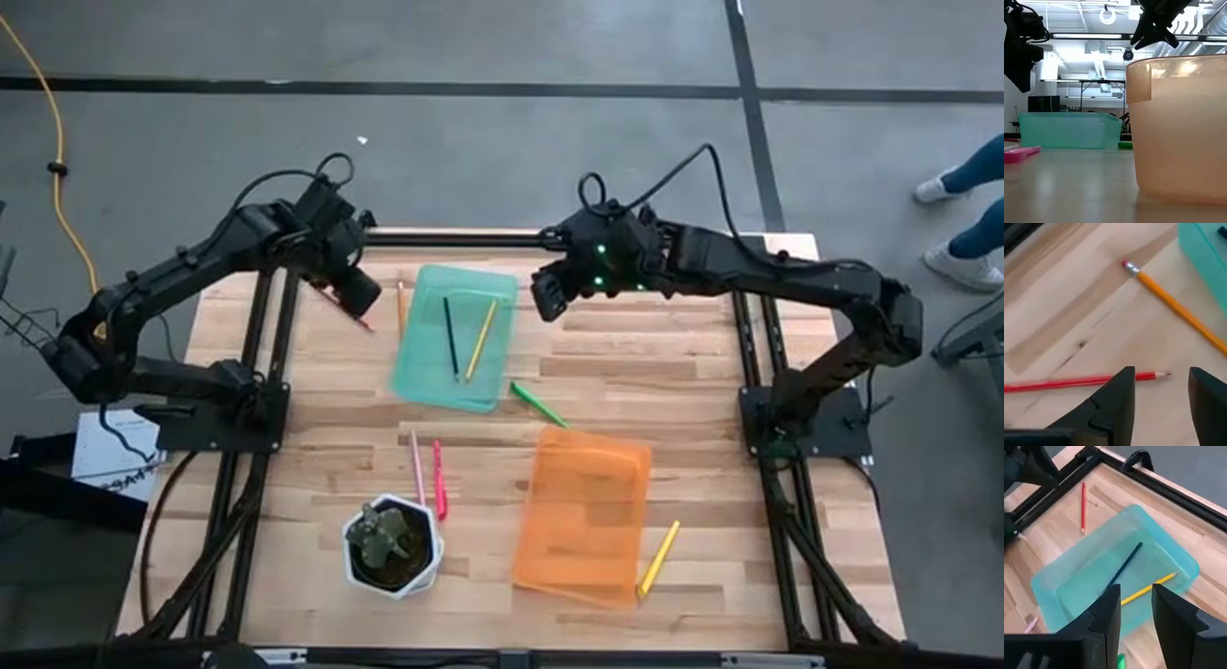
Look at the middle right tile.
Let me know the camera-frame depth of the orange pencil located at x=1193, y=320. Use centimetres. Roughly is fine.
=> Approximately 24 centimetres
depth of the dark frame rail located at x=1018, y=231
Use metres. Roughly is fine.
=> Approximately 0.24 metres
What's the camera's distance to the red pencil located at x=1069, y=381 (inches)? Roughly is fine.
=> Approximately 10 inches
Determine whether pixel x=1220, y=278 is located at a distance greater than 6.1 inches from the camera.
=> Yep
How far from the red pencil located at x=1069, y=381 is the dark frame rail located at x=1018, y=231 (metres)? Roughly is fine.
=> Approximately 0.14 metres
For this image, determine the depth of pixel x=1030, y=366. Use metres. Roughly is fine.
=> Approximately 0.26 metres
